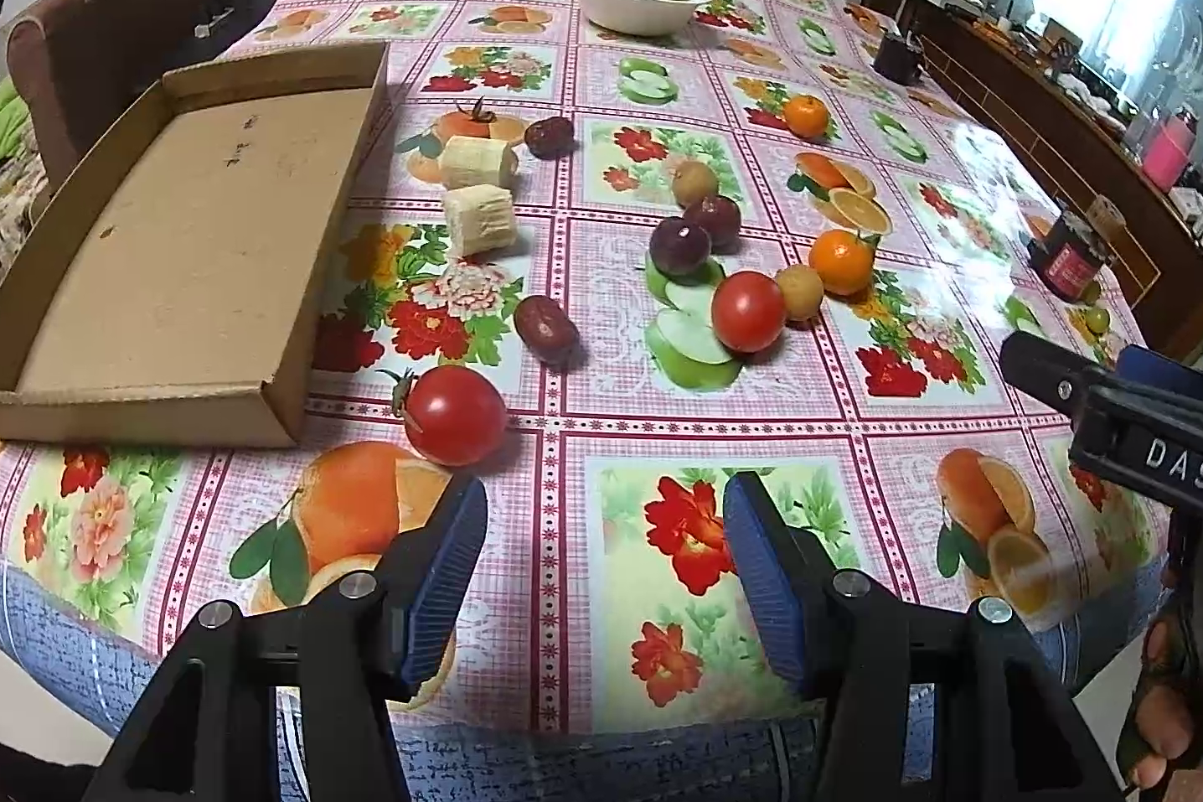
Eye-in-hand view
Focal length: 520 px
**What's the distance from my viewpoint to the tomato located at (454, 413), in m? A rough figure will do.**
0.15 metres.

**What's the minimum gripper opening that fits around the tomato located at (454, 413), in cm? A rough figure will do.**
3 centimetres.

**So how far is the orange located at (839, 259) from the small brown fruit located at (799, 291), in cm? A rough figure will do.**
4 centimetres.

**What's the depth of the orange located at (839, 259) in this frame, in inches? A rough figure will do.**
9 inches.

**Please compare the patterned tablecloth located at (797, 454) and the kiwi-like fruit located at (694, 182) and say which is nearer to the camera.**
The patterned tablecloth.

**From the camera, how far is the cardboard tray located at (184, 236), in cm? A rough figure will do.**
20 centimetres.

